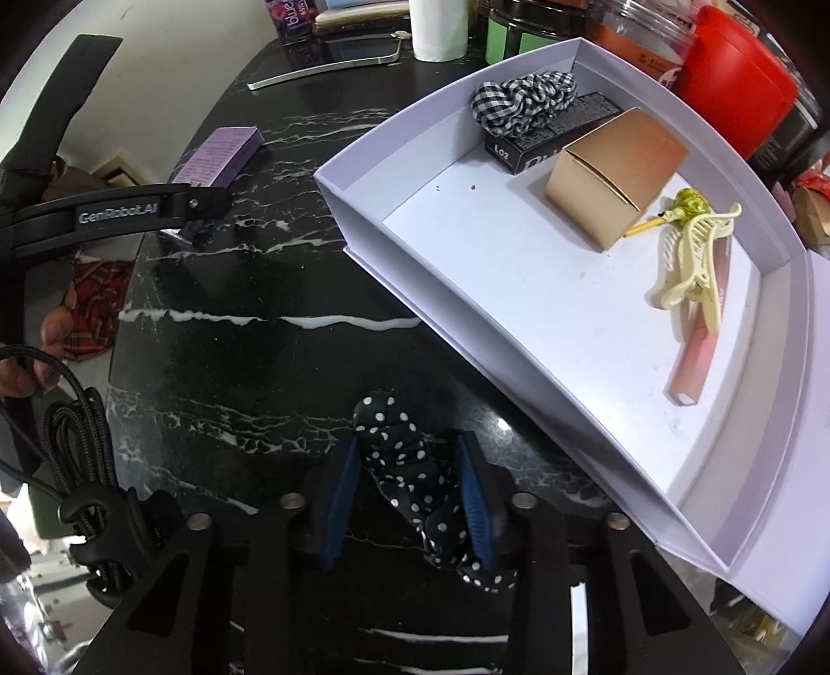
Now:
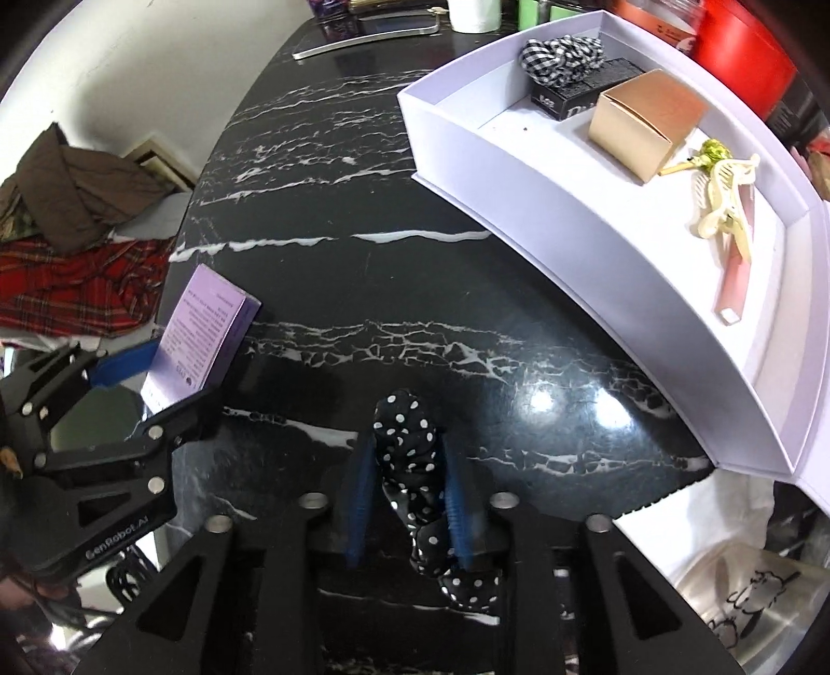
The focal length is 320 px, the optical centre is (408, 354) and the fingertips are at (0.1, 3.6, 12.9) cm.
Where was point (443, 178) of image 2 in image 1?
[368, 260]
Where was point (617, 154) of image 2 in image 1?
[575, 216]
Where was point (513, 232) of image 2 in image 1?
[443, 320]
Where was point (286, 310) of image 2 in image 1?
[220, 393]
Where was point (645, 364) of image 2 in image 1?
[579, 457]
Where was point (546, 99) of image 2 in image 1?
[501, 150]
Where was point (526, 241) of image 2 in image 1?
[455, 330]
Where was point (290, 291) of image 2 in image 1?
[223, 373]
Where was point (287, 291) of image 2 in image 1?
[220, 372]
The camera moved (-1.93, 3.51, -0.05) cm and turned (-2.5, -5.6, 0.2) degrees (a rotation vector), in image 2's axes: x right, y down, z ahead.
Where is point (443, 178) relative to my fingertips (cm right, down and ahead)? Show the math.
Match in image 1: (368, 260)
Lens distortion: too large to triangulate
Depth ≈ 12.9 cm
Right of the camera ≈ 1.6 cm
Down from the camera ≈ -8.0 cm
From the fingertips = (right, down, depth) − fingertips = (1.6, -8.0, 12.9) − (0.1, 3.6, 12.9) = (1.5, -11.6, 0.0) cm
Would the fingertips close on that exact spot? no
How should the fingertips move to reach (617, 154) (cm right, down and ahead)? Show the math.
Match in image 1: (575, 216)
Lens distortion: too large to triangulate
Depth ≈ 12.0 cm
Right of the camera ≈ 11.2 cm
Down from the camera ≈ -10.7 cm
From the fingertips = (right, down, depth) − fingertips = (11.2, -10.7, 12.0) − (0.1, 3.6, 12.9) = (11.1, -14.3, -0.9) cm
Would the fingertips close on that exact spot? no
